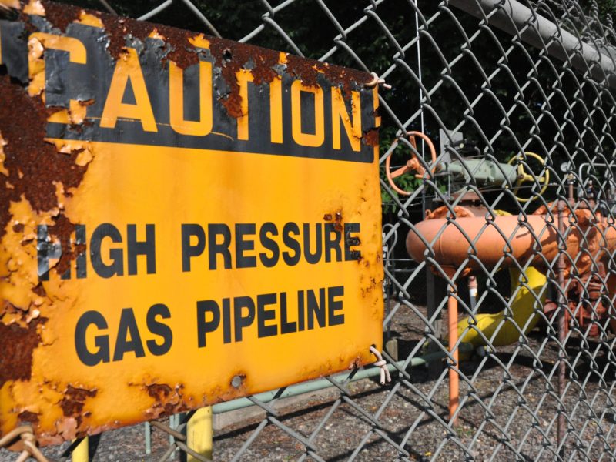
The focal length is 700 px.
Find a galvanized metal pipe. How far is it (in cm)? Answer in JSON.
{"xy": [327, 383], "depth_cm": 349.7}
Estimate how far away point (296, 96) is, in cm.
206.2
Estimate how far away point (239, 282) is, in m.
1.983
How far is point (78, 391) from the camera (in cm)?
184.7
